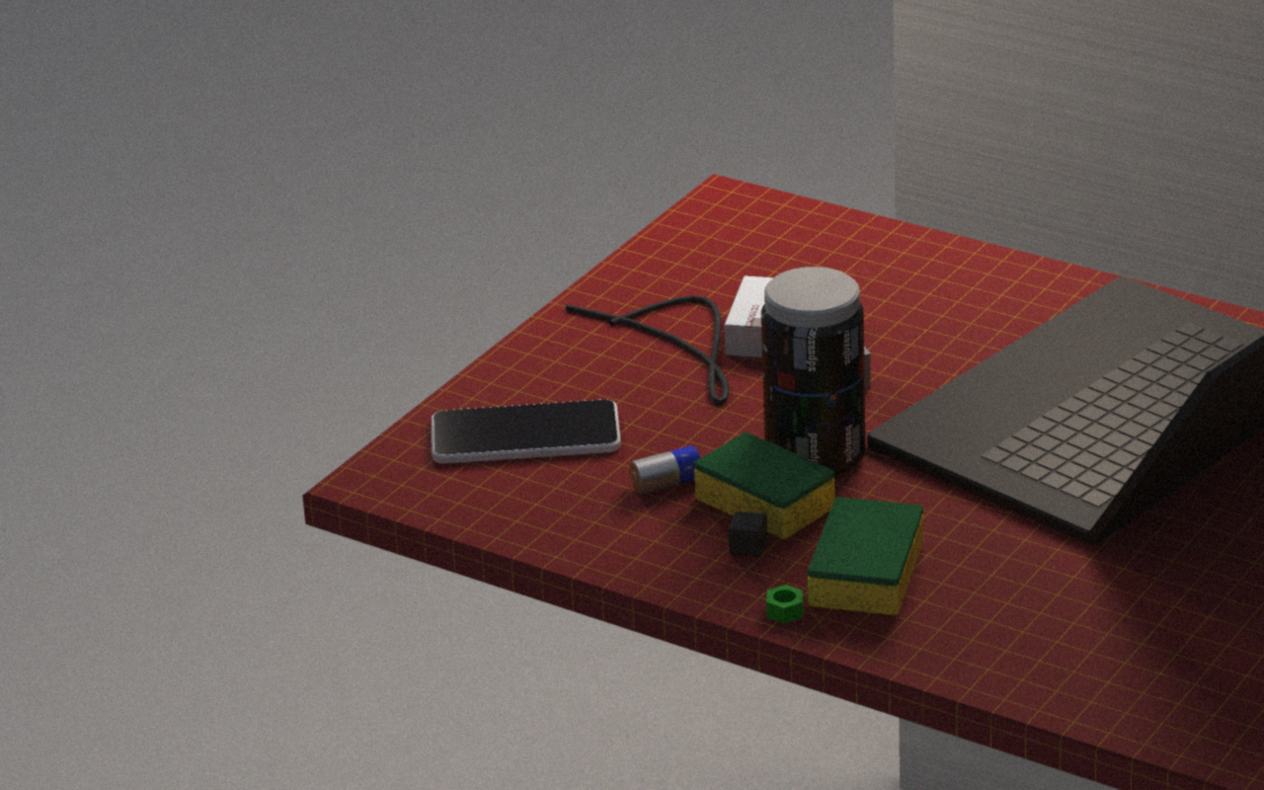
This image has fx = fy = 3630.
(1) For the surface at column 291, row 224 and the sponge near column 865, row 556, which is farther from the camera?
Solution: the surface at column 291, row 224
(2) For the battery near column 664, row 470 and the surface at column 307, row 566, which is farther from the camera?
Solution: the surface at column 307, row 566
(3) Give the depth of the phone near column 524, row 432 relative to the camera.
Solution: 2.81m
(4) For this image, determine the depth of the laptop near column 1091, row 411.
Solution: 2.79m
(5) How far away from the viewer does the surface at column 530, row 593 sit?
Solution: 2.68m
